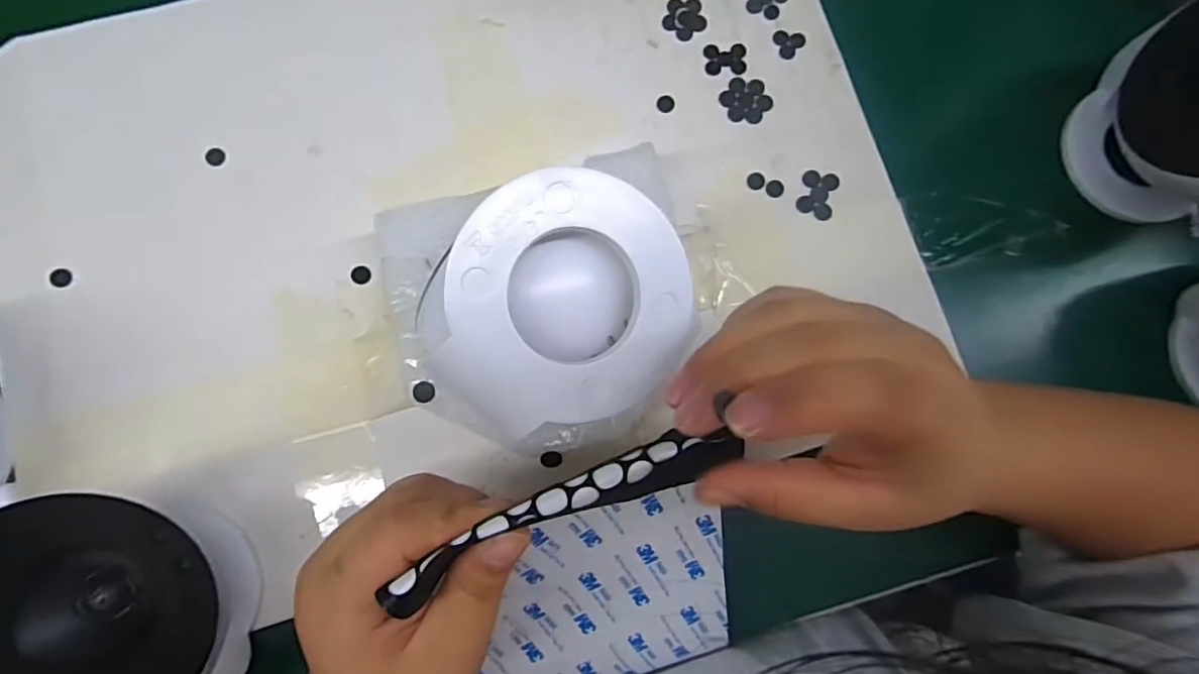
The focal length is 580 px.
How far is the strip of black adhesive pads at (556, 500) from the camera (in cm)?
18.3
